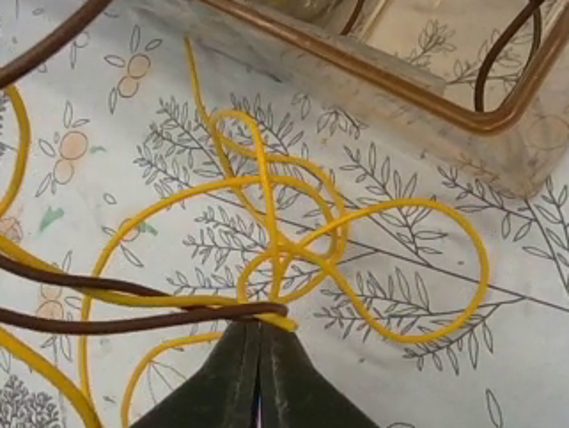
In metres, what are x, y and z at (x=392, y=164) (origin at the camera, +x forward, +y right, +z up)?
(0.195, 0.030, 0.014)

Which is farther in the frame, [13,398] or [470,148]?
[13,398]

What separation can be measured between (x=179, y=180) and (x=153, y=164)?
1.3 centimetres

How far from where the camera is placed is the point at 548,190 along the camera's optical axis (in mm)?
176

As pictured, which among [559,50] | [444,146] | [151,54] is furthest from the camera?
[151,54]

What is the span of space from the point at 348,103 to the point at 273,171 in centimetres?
3.3

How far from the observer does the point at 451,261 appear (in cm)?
18.2

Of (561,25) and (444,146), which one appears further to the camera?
(444,146)

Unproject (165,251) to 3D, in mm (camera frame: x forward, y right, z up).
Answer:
(221, -38, -12)

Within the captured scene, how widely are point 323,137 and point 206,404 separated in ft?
0.411

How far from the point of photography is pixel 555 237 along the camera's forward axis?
0.172 metres

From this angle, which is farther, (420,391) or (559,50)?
(420,391)

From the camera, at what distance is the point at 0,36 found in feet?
0.917

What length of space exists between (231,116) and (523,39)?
87mm

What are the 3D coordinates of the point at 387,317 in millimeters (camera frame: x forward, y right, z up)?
(185, 27, -27)

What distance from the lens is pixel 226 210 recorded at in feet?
0.704

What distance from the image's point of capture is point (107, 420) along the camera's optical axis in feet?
0.705

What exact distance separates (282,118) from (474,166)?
0.070 metres

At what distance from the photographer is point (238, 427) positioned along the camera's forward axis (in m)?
0.086

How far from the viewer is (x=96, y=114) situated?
0.247 m

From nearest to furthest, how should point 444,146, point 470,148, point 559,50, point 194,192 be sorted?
point 559,50
point 470,148
point 444,146
point 194,192

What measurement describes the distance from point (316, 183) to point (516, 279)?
2.44 inches

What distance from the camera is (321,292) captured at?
19.5 centimetres
